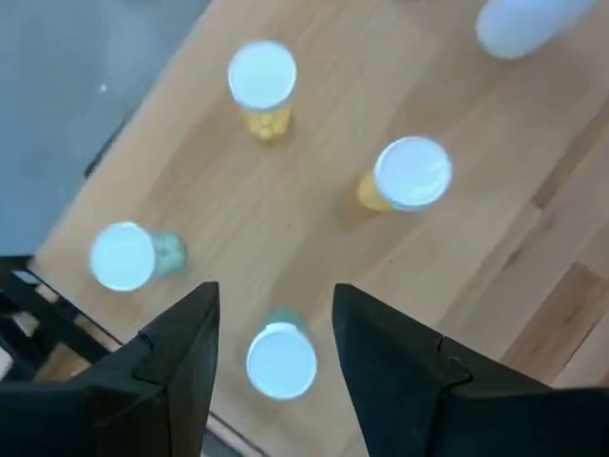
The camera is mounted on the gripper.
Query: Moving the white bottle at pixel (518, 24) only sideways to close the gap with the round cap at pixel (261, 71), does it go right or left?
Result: left
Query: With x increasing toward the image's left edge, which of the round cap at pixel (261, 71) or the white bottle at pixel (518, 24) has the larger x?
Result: the round cap
